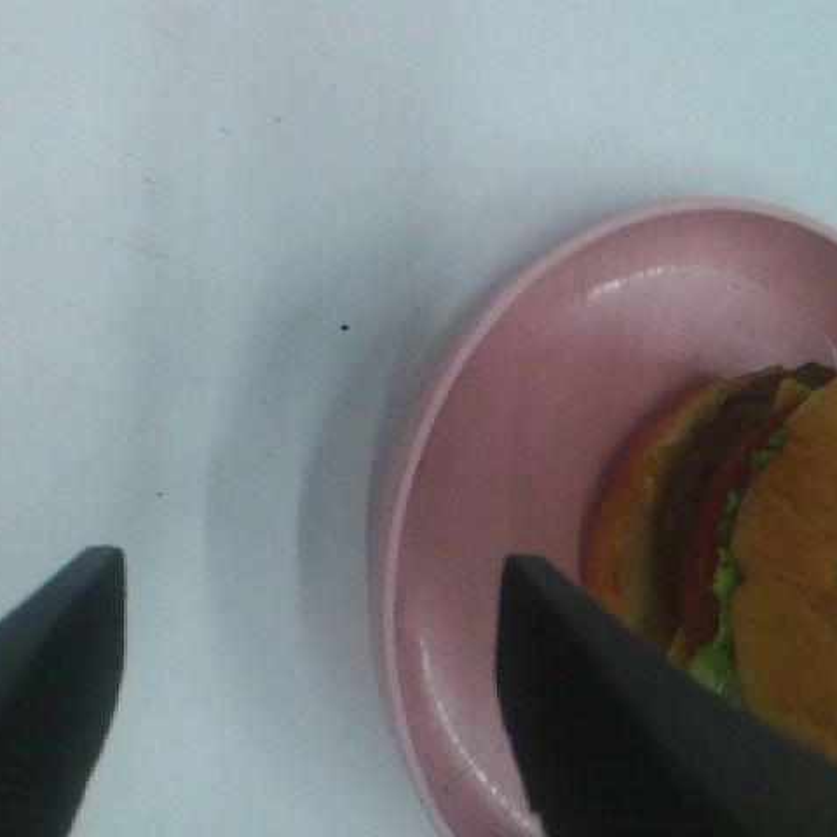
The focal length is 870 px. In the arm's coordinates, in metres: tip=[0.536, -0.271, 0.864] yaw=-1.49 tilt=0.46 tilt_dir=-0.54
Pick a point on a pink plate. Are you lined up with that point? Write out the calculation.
Pink plate: pixel (532, 421)
Going straight down, the gripper lands at: (198, 511)
Error right in the image ~ 0.093 m
Error up in the image ~ 0.023 m
Image right, in the arm's axes = (cos(yaw), sin(yaw)) = (cos(-1.49), sin(-1.49)) = (0.081, -0.997)
Image up, in the arm's axes = (-sin(yaw), cos(yaw)) = (0.997, 0.081)
Move = error right * image right + error up * image up = 0.093 * (0.081, -0.997) + 0.023 * (0.997, 0.081) = (0.030, -0.091) m
Target = tip + move = (0.536, -0.271) + (0.030, -0.091) = (0.566, -0.362) m
Length of the move = sqrt(0.030**2 + (-0.091)**2) = 0.096 m
Lined up (within 0.02 m)? 0.096 >= 0.02, so no
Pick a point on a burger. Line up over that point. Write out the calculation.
Burger: pixel (797, 555)
Going straight down, the gripper lands at: (198, 511)
Error right in the image ~ 0.119 m
Error up in the image ~ -0.004 m
Image right, in the arm's axes = (cos(yaw), sin(yaw)) = (cos(-1.49), sin(-1.49)) = (0.081, -0.997)
Image up, in the arm's axes = (-sin(yaw), cos(yaw)) = (0.997, 0.081)
Move = error right * image right + error up * image up = 0.119 * (0.081, -0.997) + (-0.004) * (0.997, 0.081) = (0.006, -0.119) m
Target = tip + move = (0.536, -0.271) + (0.006, -0.119) = (0.542, -0.390) m
Length of the move = sqrt(0.006**2 + (-0.119)**2) = 0.119 m
Lined up already (within 0.02 m)? 0.119 >= 0.02, so no
